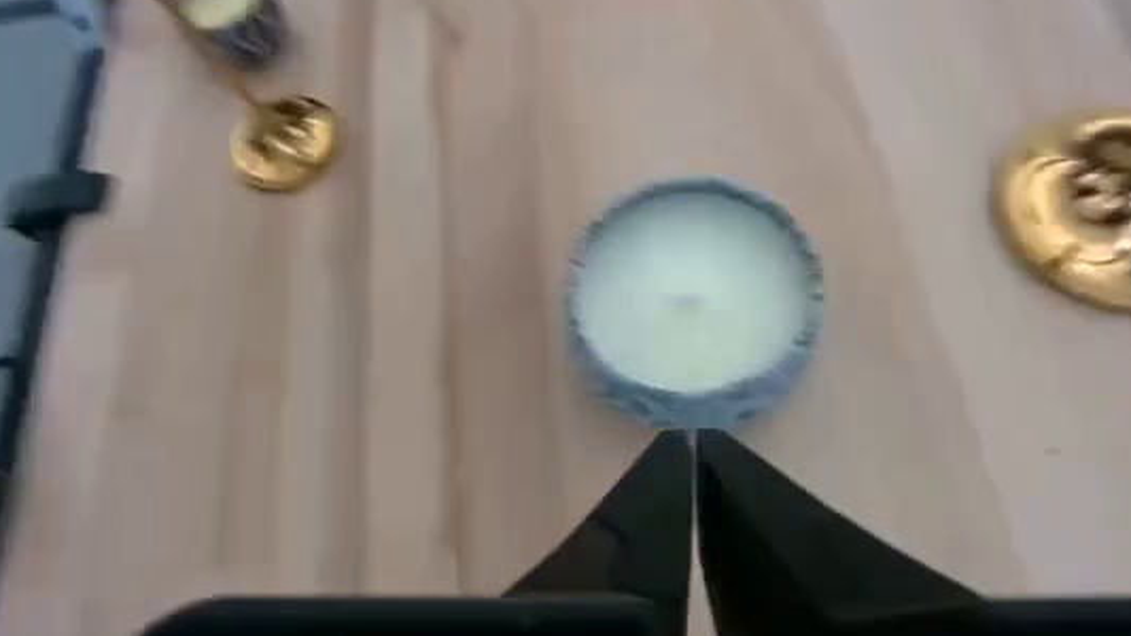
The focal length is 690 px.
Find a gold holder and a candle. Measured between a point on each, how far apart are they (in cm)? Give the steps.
Gold holder: at (1125, 215), depth ≈ 18.1 cm
Candle: at (697, 274), depth ≈ 16.5 cm
Gap across the image ≈ 11.8 cm
Depth gap = 18.1 - 16.5 = 1.6 cm
Total distance = √(gap across the image² + depth gap²) = √(11.8² + 1.6²) = 11.9 cm
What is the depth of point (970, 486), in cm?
16.9
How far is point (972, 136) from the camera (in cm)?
21.2
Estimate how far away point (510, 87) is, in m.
0.422
